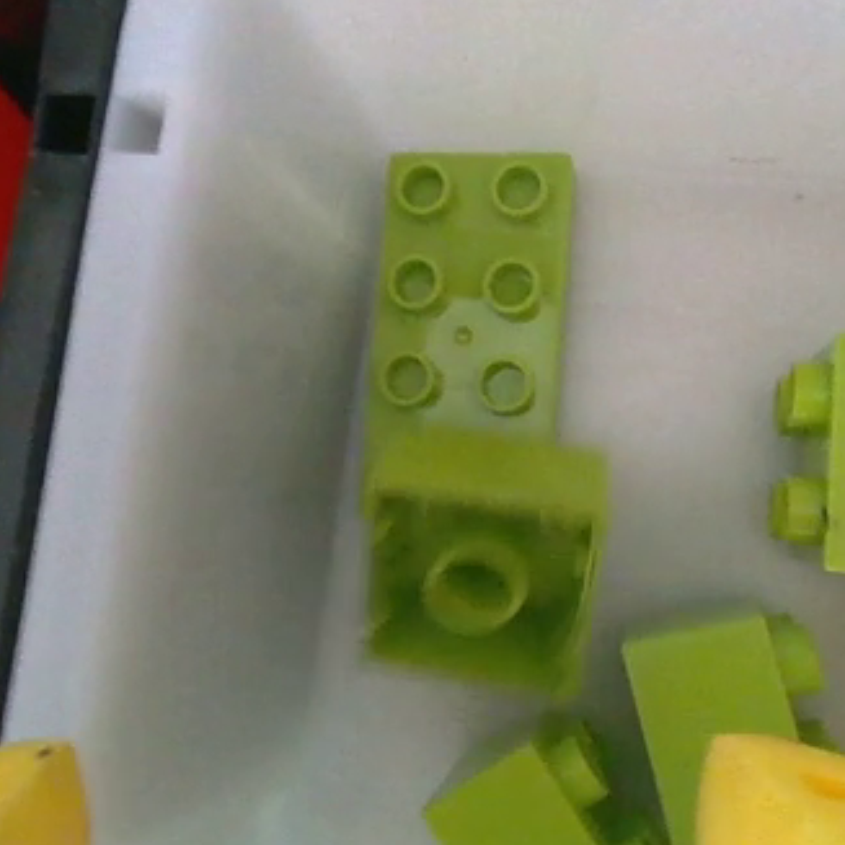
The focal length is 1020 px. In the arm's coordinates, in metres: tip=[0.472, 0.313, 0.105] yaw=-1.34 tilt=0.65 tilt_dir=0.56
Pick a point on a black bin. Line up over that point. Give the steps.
Black bin: at (37, 435)
Going straight down, the gripper lands at: (485, 703)
Gap right in the image ≈ -0.042 m
Gap up in the image ≈ 0.037 m
Image right, in the arm's axes = (cos(yaw), sin(yaw)) = (cos(-1.34), sin(-1.34)) = (0.229, -0.973)
Image up, in the arm's axes = (-sin(yaw), cos(yaw)) = (0.973, 0.229)
Move = gap right × image right + gap up × image up = -0.042 × (0.229, -0.973) + 0.037 × (0.973, 0.229) = (0.026, 0.049) m
Goal = tip + move = (0.472, 0.313) + (0.026, 0.049) = (0.498, 0.362) m
Length of the move = √(0.026² + 0.049²) = 0.055 m
Already lined up (within 0.02 m)? 0.055 ≥ 0.02, so no
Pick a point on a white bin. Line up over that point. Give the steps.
White bin: at (182, 435)
Going straight down, the gripper lands at: (485, 703)
Gap right in the image ≈ -0.027 m
Gap up in the image ≈ 0.036 m
Image right, in the arm's axes = (cos(yaw), sin(yaw)) = (cos(-1.34), sin(-1.34)) = (0.229, -0.973)
Image up, in the arm's axes = (-sin(yaw), cos(yaw)) = (0.973, 0.229)
Move = gap right × image right + gap up × image up = -0.027 × (0.229, -0.973) + 0.036 × (0.973, 0.229) = (0.029, 0.035) m
Goal = tip + move = (0.472, 0.313) + (0.029, 0.035) = (0.501, 0.348) m
Length of the move = √(0.029² + 0.035²) = 0.045 m
Already lined up (within 0.02 m)? 0.045 ≥ 0.02, so no
